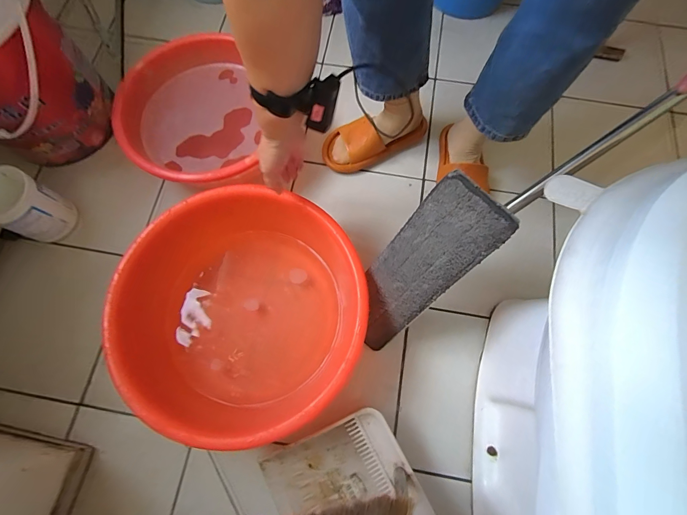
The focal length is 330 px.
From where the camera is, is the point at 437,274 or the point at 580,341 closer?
the point at 580,341

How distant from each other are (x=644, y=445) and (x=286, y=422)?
0.42 meters

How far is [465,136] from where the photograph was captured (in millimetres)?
714

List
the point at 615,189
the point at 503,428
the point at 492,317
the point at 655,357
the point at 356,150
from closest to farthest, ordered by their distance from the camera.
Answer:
the point at 655,357 → the point at 615,189 → the point at 503,428 → the point at 492,317 → the point at 356,150

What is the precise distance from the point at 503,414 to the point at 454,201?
407 mm

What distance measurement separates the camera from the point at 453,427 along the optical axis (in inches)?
25.54

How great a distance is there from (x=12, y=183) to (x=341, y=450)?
83.5cm

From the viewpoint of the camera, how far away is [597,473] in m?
0.24

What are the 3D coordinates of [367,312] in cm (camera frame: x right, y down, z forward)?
(4.0, 9.1, 55.5)

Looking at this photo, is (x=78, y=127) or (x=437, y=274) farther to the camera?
(x=78, y=127)

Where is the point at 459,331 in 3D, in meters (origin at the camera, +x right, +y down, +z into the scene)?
(0.237, 0.151, 0.684)

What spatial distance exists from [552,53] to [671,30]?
37.78 inches

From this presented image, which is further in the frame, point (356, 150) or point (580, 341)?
point (356, 150)

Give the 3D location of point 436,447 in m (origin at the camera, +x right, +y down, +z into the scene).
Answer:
(0.177, 0.364, 0.640)

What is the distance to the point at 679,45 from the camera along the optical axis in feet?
3.20

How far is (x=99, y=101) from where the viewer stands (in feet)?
2.53

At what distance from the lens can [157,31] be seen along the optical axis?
3.027 ft

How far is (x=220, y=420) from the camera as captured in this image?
534 mm

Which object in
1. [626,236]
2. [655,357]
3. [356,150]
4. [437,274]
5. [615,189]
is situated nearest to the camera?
[655,357]

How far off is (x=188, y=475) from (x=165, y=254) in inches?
16.13

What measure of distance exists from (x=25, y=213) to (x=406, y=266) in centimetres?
73.1

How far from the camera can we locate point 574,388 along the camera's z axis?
0.28 metres

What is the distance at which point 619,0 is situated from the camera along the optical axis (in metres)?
0.39
